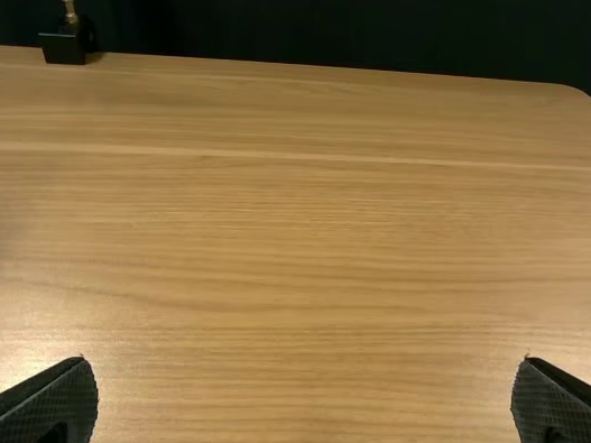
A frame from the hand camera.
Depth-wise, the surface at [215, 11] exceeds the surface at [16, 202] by 12.6 inches.
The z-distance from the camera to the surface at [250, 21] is 25.9 inches.
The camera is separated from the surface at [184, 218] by 13.1 inches.
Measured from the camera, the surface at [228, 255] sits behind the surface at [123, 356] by 2.6 inches.
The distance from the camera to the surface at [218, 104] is 18.9 inches.
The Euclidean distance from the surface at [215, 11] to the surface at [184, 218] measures 17.5 inches.
